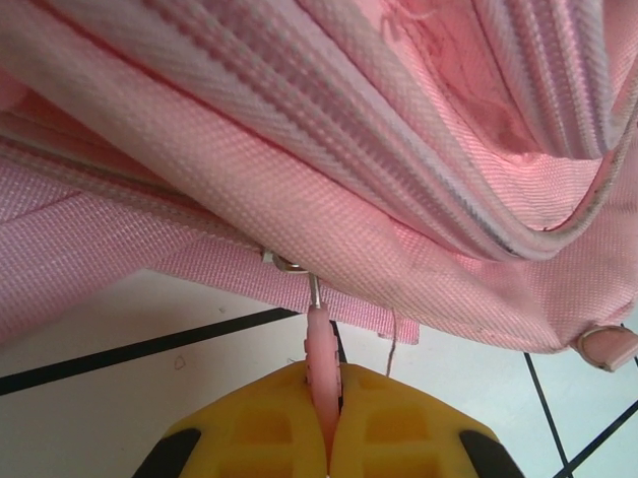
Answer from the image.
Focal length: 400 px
**Give the depth of the surface at column 308, row 417 relative to the camera. I need it in m. Leave out the unit.**
0.068

**Let me know the depth of the surface at column 131, row 342. I need it in m. Leave out the unit.**
0.107

**which of the surface at column 226, row 294 and the surface at column 220, row 143 does the camera see from farther away**
surface at column 226, row 294

**depth from camera for the surface at column 393, row 418
I need it in m. Leave out the unit.**
0.071

**Could you estimate how far the surface at column 354, row 357 is from the camera? I need it in m. Leave out the unit.**
0.140

**Camera distance of the surface at column 456, row 346? I need it in m. Leave out the unit.**
0.166

